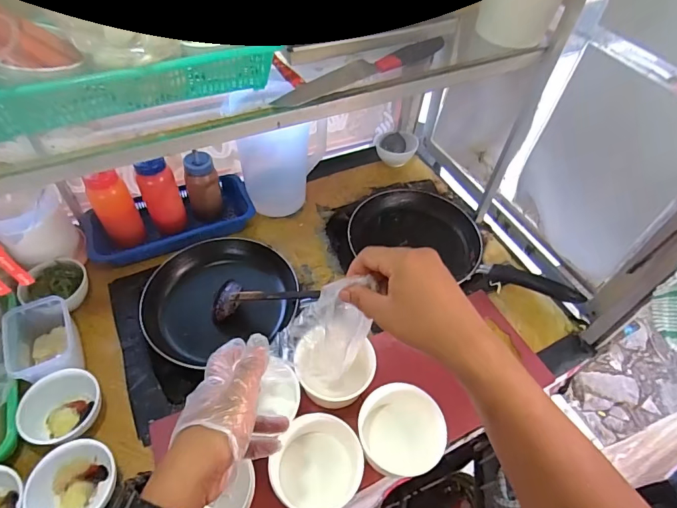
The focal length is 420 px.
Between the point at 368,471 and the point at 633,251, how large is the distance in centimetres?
47.5

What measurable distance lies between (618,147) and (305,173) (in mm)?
496

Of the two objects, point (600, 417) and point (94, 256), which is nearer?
point (94, 256)

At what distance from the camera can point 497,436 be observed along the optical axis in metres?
0.342

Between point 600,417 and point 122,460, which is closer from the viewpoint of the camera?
point 122,460

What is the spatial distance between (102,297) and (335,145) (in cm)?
53.9

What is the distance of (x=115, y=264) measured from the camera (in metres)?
0.707

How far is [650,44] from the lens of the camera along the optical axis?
0.494m

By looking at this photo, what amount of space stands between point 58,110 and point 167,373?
385mm

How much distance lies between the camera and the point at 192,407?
1.221 feet

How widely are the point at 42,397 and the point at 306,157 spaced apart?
53.9 centimetres

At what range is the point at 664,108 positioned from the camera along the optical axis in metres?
0.502

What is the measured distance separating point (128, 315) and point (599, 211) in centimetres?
73.8

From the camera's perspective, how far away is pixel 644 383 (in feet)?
5.505

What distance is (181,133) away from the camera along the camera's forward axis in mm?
424

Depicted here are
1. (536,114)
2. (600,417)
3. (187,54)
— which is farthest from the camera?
(600,417)

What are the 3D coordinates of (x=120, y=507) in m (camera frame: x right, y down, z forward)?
(-0.167, 0.194, 0.322)

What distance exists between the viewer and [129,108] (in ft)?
1.372

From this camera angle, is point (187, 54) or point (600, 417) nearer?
point (187, 54)

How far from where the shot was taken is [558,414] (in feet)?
1.094

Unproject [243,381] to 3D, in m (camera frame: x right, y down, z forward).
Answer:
(-0.086, 0.115, 0.378)

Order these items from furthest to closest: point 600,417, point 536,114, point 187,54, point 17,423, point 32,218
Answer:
1. point 600,417
2. point 536,114
3. point 32,218
4. point 17,423
5. point 187,54

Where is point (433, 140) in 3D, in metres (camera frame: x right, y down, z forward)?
(0.204, -0.243, 0.901)
